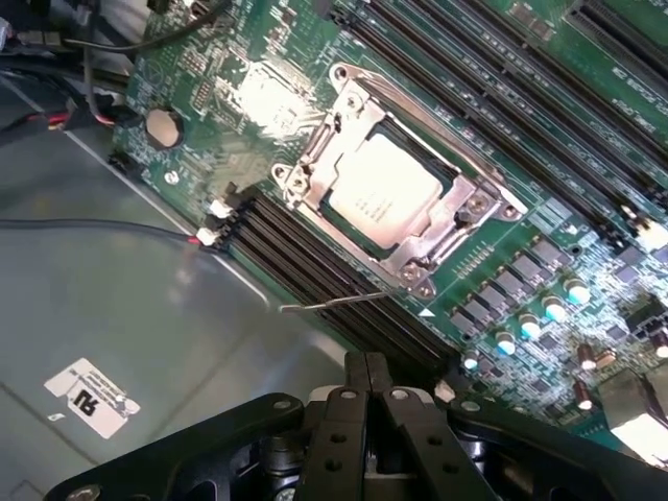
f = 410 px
Report the depth value at the spot at 150,136. (in cm) Number only.
Answer:
22.4
Now find how far the spot at 150,136 is from the spot at 199,447. (in cm) Number only.
Answer:
18.9
Does the spot at 199,447 appear deeper in the image than the spot at 195,316?
Answer:
No
How far away does the spot at 540,389 sit from the point where this was shot? (in cm) Number only.
Answer:
21.0
